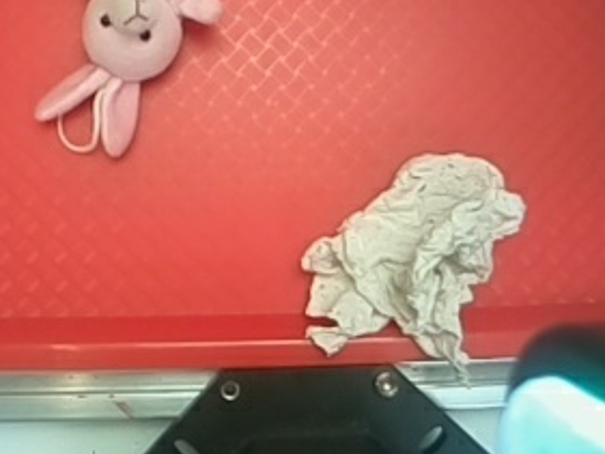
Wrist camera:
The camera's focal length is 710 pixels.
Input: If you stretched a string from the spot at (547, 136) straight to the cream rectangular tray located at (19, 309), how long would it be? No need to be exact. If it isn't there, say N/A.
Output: N/A
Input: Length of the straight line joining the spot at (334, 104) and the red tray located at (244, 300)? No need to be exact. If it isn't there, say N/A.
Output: ~9 cm
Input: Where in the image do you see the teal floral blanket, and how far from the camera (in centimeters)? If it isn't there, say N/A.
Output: N/A
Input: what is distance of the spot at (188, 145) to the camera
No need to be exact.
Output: 28 cm or so.
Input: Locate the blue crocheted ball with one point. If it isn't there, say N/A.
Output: N/A
